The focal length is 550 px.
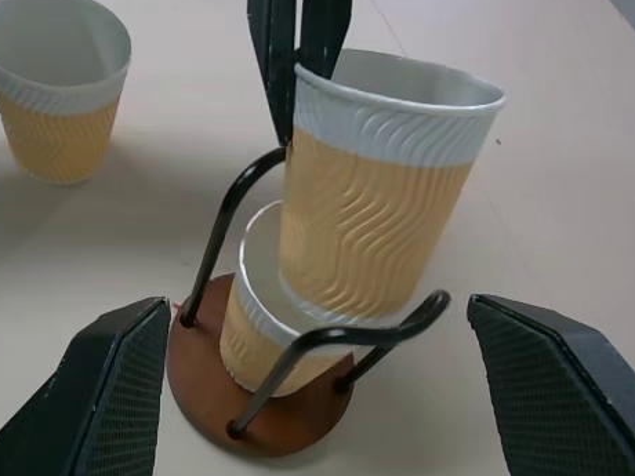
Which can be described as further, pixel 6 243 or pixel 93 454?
pixel 6 243

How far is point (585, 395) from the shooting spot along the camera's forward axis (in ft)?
0.24

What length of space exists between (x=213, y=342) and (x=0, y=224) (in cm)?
13.7

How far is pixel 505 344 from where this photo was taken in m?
0.09

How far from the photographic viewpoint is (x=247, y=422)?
0.841 ft

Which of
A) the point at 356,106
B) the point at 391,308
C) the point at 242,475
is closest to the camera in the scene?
the point at 356,106

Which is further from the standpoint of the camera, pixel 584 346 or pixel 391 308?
pixel 391 308

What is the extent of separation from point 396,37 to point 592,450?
0.50 metres

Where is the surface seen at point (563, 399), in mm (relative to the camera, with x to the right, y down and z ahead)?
(33, 22, 76)

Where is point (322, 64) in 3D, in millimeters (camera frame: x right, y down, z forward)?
(1, -57, 181)

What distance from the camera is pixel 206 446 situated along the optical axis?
10.57 inches

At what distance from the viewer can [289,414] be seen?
0.29 metres

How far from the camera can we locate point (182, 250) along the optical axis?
321mm

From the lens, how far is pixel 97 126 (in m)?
0.28

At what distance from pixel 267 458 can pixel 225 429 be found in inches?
1.08

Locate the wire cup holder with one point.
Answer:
(265, 420)

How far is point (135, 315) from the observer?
0.09 meters

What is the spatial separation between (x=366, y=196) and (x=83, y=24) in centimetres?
21.0
